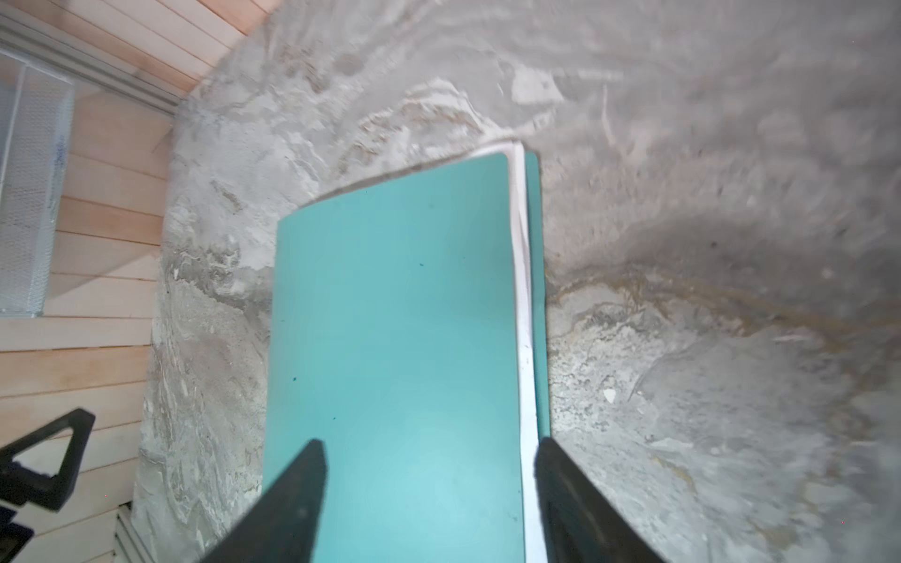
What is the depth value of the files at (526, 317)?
I'd estimate 17.2 centimetres.
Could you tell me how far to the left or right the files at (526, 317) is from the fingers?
From here, 5.5 centimetres right.
